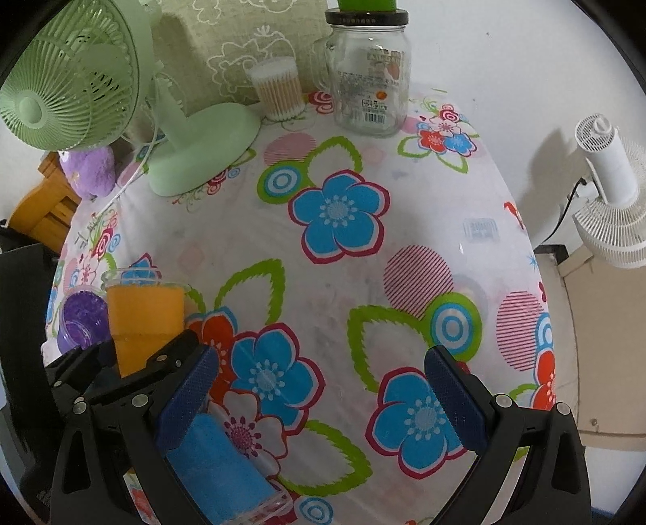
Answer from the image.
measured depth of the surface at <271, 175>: 23.2 centimetres.
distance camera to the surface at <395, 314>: 16.6 centimetres.
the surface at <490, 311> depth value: 15.5 centimetres.
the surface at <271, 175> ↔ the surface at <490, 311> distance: 23.3 centimetres.
